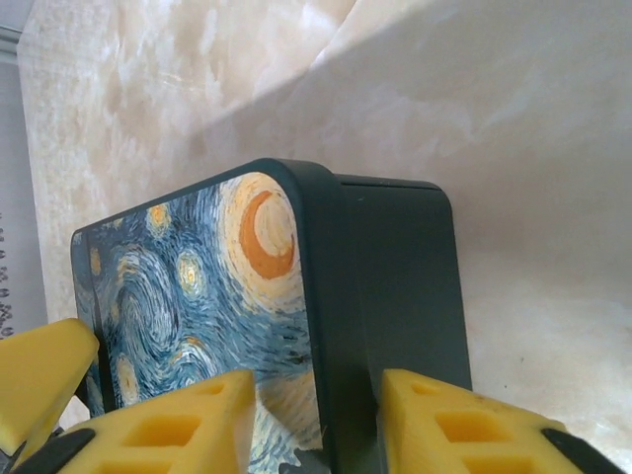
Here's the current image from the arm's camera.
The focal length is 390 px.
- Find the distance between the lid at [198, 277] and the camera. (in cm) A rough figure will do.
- around 11 centimetres
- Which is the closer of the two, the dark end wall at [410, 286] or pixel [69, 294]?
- the dark end wall at [410, 286]
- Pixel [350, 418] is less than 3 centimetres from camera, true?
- no
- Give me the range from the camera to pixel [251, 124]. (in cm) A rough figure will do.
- around 21 centimetres
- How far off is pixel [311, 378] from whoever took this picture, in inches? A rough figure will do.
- around 3 inches
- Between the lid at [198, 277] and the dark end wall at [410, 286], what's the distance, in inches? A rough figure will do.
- around 2 inches
